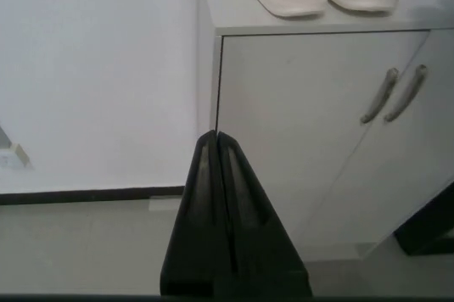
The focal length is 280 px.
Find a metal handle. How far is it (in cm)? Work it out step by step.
Location: (422, 69)
Edge pixels: (390, 121), (426, 67)
Size in the image = √((426 − 390)² + (121 − 67)²) = 65 px
True size ≈ 8.2 cm
Distance = focal length × true size / size in the image = 280 × 8.2 / 65 = 35.3 cm
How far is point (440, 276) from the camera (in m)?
0.820
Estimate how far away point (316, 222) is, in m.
0.627
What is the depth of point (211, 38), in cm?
30.4
